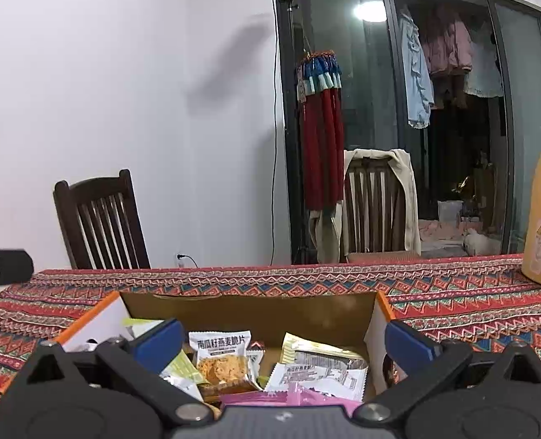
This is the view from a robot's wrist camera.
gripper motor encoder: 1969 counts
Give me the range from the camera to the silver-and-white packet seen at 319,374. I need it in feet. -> 0.7 feet
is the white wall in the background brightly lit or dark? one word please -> bright
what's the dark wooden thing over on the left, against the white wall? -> it's a chair with a slatted back.
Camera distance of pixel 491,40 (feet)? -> 6.4 feet
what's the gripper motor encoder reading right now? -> the gripper motor encoder reads 1969 counts.
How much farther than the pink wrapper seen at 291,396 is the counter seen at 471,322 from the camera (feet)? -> 0.5 feet
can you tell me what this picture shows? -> a gripper is held over an open box of packaged snacks on a patterned tablecloth, with chairs and hanging clothes in the background.
